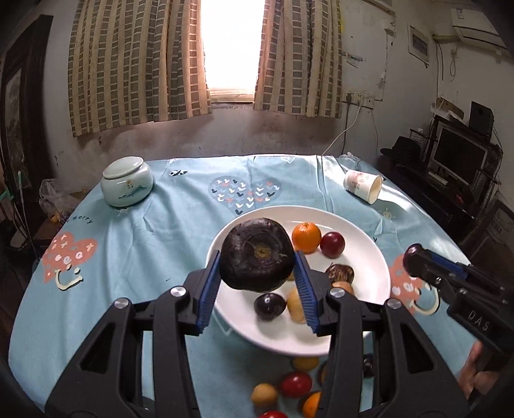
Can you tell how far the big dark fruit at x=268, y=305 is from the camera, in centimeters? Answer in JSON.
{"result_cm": 19.4}
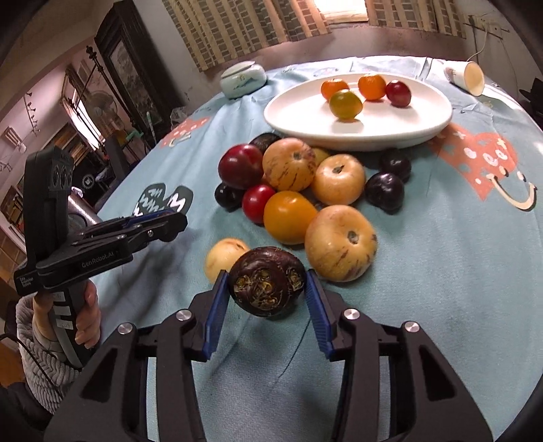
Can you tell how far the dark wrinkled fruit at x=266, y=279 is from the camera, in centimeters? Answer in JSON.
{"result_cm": 10.5}
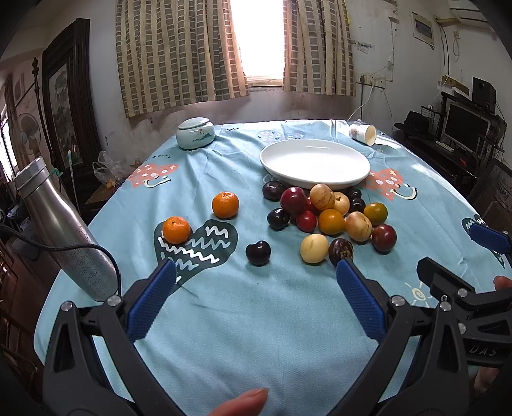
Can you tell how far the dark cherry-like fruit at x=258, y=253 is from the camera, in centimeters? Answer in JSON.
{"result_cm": 24.3}
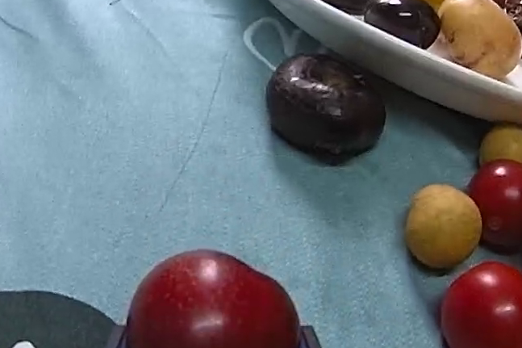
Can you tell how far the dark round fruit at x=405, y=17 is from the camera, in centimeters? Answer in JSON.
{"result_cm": 19.3}
